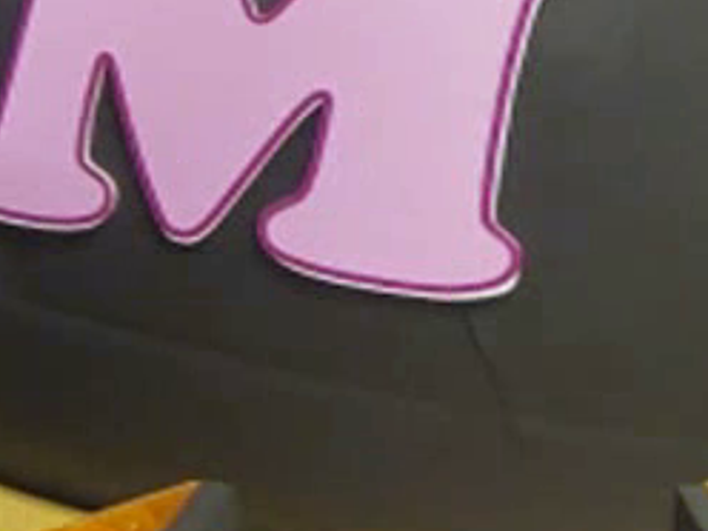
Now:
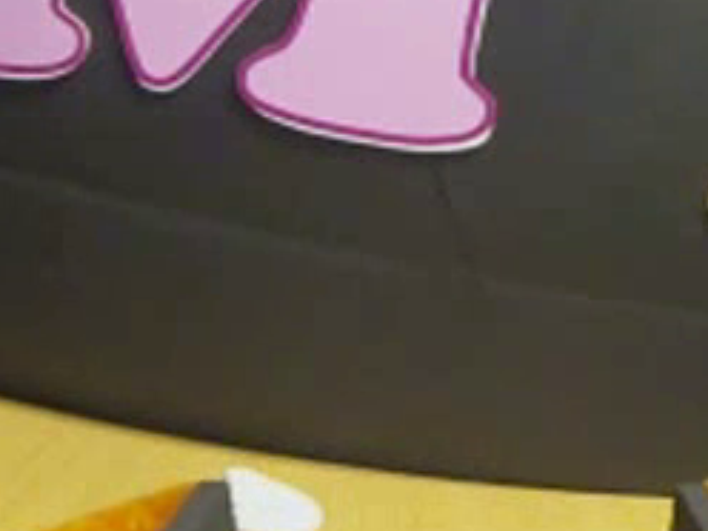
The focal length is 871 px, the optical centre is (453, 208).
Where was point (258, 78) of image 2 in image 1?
[278, 230]
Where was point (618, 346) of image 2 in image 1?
[669, 489]
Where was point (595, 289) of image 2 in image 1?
[641, 433]
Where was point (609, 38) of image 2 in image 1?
[642, 172]
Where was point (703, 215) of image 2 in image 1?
out of view
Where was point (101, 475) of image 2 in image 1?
out of view
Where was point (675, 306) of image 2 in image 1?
out of view
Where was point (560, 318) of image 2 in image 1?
[606, 462]
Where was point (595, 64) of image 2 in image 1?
[628, 201]
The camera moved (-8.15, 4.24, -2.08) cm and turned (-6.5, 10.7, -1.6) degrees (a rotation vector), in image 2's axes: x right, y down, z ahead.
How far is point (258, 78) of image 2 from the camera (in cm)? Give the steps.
Same point in image 1: (278, 230)
Lens distortion: too large to triangulate
Depth ≈ 51.0 cm
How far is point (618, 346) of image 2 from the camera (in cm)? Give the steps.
Same point in image 1: (669, 489)
Lens distortion: too large to triangulate
Depth ≈ 60.4 cm
